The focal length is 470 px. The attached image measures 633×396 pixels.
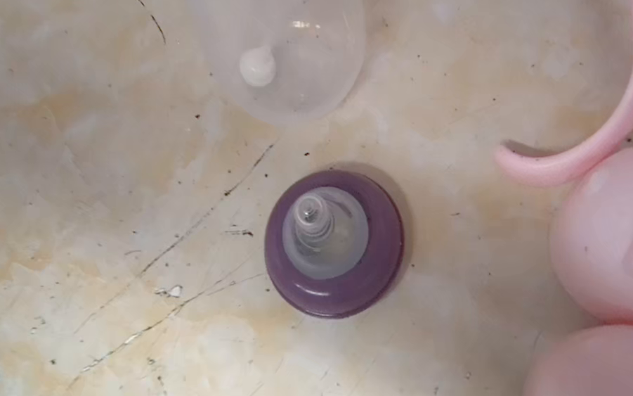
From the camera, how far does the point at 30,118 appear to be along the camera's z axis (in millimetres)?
306

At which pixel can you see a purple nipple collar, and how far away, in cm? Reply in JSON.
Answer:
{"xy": [334, 244], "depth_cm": 20.7}

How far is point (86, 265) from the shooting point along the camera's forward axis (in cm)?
26.1

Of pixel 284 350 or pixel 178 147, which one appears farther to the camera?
pixel 178 147

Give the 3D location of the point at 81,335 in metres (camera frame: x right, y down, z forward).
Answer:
(-0.128, 0.070, 0.247)

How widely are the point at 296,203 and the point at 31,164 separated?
0.189 metres

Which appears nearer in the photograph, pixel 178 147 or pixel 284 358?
pixel 284 358

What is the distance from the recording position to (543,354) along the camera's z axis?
7.78 inches

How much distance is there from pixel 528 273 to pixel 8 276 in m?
0.283

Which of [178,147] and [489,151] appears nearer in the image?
[489,151]

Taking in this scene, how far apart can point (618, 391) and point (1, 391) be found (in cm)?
29.1

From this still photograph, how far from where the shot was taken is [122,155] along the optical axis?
281 millimetres

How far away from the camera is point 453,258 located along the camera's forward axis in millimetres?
222

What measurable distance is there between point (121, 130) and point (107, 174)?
27mm

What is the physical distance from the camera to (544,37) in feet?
0.823

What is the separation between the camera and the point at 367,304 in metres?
0.212

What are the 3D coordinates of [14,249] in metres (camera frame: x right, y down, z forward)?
(-0.181, 0.029, 0.275)

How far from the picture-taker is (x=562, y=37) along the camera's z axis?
9.79 inches
